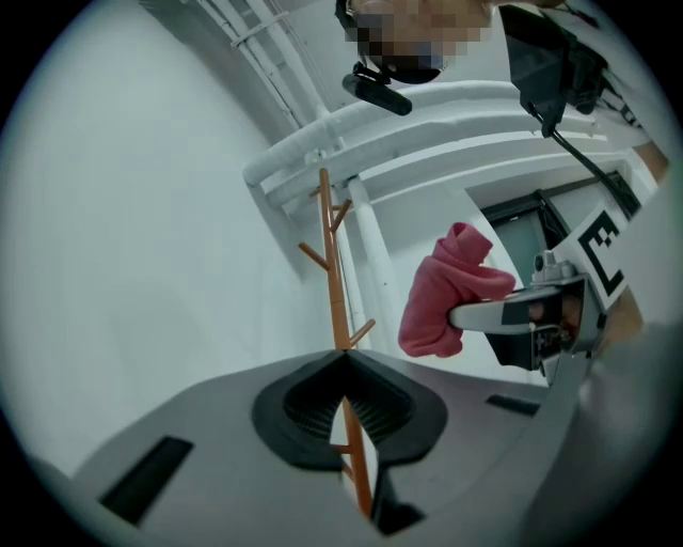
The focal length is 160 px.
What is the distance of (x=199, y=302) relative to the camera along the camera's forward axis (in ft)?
1.248

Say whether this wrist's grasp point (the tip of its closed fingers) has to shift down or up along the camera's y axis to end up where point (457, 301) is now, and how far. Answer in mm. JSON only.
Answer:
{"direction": "up", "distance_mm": 27}

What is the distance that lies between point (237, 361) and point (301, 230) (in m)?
0.907

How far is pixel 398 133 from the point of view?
0.613 m

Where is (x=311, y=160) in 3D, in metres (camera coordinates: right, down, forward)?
(-0.180, -0.656, 0.812)

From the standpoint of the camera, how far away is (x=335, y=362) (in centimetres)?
9.2

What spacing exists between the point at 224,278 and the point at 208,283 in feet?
0.218

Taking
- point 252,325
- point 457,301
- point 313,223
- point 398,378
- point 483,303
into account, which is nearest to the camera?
point 398,378

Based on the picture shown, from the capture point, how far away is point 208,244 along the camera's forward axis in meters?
0.452

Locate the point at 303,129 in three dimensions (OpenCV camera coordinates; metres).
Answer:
(-0.172, -0.644, 0.567)

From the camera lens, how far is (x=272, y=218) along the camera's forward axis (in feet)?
2.765

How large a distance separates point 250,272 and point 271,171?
507 mm

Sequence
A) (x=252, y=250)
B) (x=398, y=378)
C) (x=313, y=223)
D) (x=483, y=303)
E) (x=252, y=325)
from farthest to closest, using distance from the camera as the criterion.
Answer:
(x=313, y=223) → (x=252, y=250) → (x=252, y=325) → (x=483, y=303) → (x=398, y=378)

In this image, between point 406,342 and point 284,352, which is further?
point 284,352

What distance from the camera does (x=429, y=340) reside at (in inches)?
5.59

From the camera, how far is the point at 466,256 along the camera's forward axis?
0.121 meters

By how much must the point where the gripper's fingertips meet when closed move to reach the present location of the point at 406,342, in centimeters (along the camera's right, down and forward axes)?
(5.9, 1.8, 4.4)

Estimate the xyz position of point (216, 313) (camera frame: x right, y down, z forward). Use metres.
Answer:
(-0.398, 0.125, 0.425)

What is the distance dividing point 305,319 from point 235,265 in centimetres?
49.6

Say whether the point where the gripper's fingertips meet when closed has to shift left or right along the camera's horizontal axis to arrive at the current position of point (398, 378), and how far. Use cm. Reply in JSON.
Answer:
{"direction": "right", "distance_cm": 1.9}

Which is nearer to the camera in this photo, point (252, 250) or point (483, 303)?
point (483, 303)

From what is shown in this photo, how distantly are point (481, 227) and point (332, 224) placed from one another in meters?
0.798

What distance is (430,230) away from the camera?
0.771m

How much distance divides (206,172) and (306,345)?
93.8 centimetres

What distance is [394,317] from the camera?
1.686 ft

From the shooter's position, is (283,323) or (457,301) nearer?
(457,301)

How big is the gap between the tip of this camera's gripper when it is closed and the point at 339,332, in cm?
22.1
